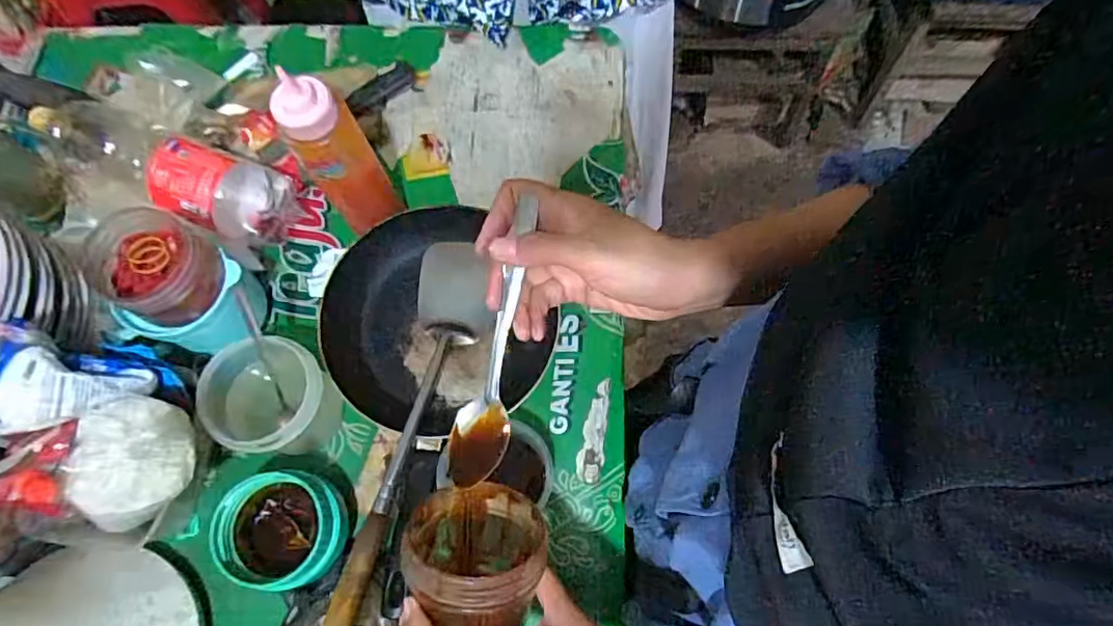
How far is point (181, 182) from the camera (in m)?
0.575
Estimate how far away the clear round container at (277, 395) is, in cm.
55.0
